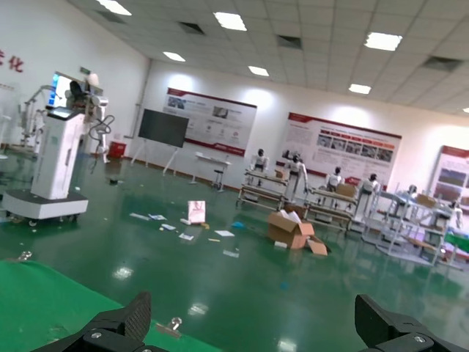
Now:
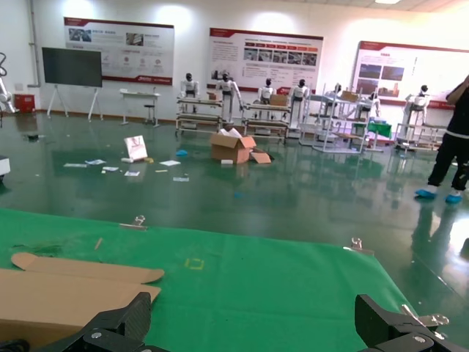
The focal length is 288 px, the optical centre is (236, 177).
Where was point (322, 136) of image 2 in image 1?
[388, 236]
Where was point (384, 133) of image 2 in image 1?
[465, 248]
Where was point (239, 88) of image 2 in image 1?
[308, 170]
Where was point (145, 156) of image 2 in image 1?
[202, 221]
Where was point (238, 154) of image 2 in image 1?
[294, 239]
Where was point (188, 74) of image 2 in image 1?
[261, 150]
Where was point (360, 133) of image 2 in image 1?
[435, 241]
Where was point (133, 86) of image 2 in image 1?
[208, 151]
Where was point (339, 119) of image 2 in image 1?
[411, 222]
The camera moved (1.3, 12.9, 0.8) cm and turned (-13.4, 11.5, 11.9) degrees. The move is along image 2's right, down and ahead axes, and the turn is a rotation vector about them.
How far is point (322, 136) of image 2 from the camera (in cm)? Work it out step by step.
Match in image 1: (388, 236)
Lens distortion: small
Without the rotation = (388, 236) rotated by (13.4, -11.5, -11.9) degrees = (321, 142)
Shift in y = 142 − 136 = 6 px, too small to triangulate
Depth ≈ 599.1 cm
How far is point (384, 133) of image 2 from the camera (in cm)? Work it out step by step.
Match in image 1: (465, 248)
Lens distortion: small
Without the rotation = (465, 248) rotated by (13.4, -11.5, -11.9) degrees = (383, 139)
Shift in y = 139 − 133 = 6 px, too small to triangulate
Depth ≈ 585.7 cm
